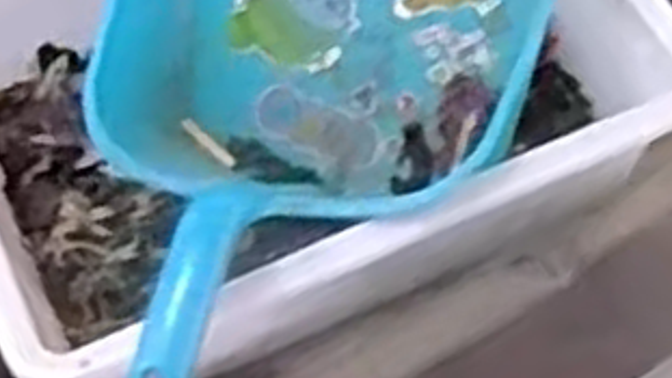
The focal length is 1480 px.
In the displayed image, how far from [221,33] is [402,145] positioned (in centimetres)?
11.3

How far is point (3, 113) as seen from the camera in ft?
2.632

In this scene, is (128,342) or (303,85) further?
(303,85)

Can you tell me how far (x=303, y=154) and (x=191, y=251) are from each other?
6.11 inches

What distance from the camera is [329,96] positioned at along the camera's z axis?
0.754 m

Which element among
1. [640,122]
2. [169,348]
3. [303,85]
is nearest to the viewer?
[169,348]

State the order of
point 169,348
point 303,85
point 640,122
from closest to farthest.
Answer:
point 169,348 → point 640,122 → point 303,85

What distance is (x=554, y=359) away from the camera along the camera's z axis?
76.5 cm

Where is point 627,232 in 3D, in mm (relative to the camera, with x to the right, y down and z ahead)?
(153, 23, 773)

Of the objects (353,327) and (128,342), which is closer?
(128,342)

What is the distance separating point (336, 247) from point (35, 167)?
208 millimetres

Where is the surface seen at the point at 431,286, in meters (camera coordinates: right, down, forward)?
(0.049, 0.050, 0.759)

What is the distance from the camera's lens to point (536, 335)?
76.5 cm

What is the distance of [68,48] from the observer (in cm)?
80.6

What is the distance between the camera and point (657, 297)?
0.767 m

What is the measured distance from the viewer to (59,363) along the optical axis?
0.628m

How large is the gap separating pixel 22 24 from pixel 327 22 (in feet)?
0.533

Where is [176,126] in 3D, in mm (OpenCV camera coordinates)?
(-83, -32, 765)

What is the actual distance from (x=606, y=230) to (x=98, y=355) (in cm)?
28.6

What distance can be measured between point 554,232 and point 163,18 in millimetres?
233

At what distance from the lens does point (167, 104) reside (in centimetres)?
76.6

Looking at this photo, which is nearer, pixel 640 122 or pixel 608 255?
pixel 640 122

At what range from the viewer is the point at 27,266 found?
739mm
